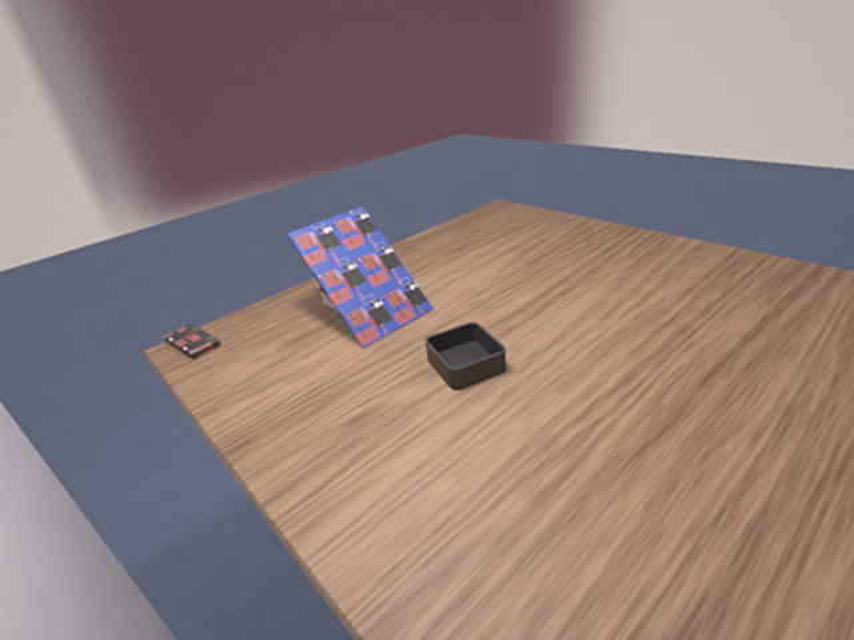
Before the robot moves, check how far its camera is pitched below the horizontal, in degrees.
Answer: 31
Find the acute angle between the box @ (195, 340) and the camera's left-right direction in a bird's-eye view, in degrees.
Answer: 40
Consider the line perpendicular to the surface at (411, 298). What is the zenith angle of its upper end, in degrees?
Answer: 43
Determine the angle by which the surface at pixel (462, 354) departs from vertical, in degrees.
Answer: 90
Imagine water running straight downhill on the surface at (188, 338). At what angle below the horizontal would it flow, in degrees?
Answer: 0
